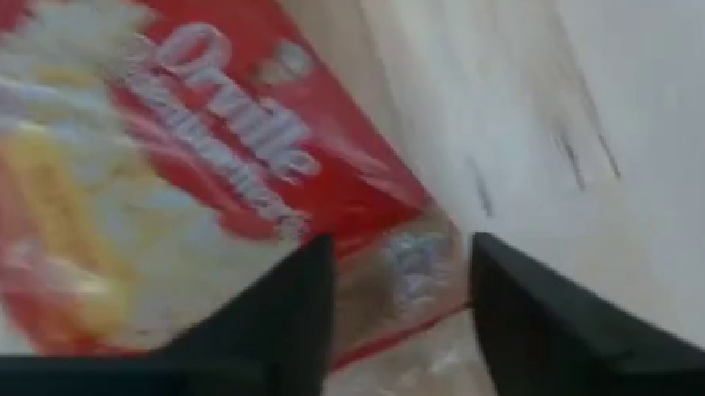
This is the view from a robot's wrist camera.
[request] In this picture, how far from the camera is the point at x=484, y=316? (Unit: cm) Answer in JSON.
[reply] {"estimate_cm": 9.4}
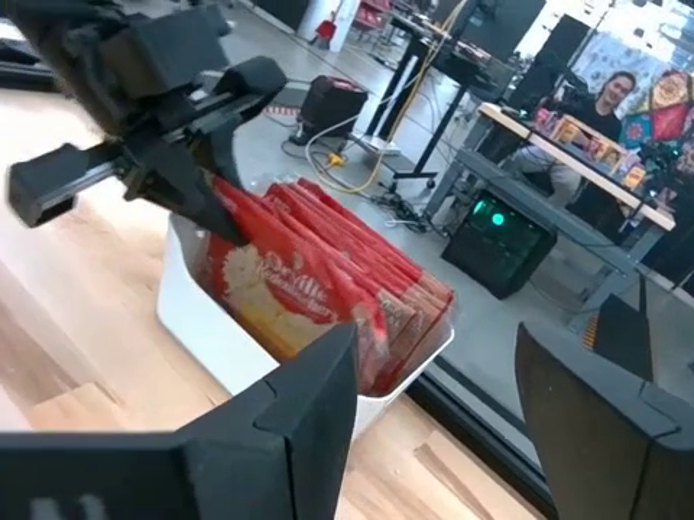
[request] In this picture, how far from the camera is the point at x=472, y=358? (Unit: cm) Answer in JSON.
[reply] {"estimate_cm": 190.8}
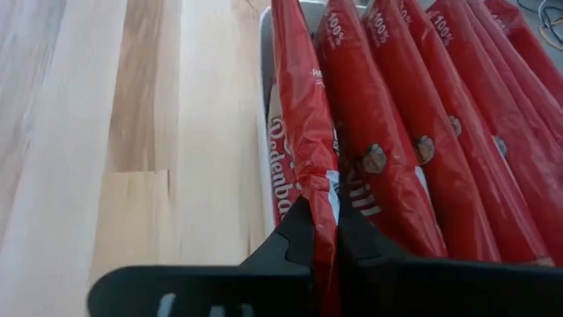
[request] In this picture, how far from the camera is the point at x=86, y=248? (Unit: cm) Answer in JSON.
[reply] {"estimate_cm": 15.1}
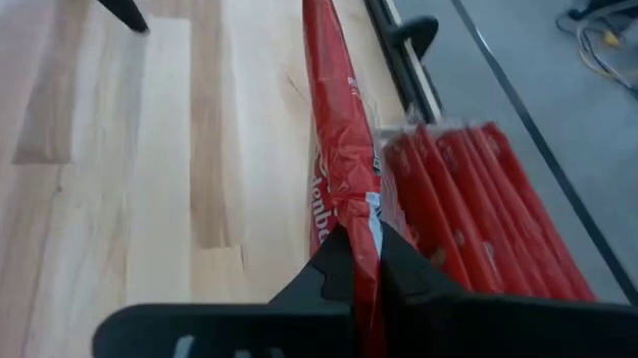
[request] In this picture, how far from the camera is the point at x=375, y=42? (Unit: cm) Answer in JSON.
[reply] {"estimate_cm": 41.2}
